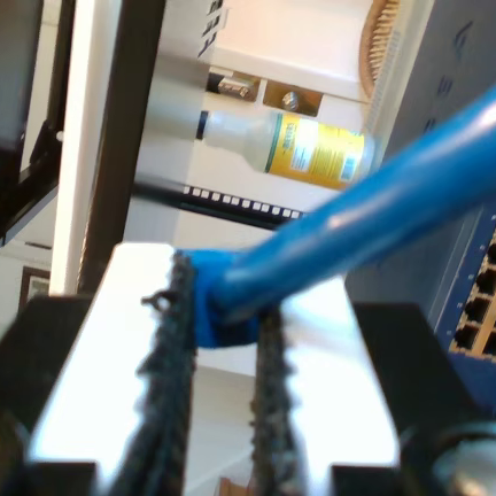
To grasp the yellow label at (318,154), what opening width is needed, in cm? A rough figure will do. Roughly 6 centimeters.
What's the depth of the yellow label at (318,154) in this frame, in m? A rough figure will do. Roughly 0.76 meters.
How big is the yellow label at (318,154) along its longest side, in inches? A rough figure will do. Roughly 4 inches.
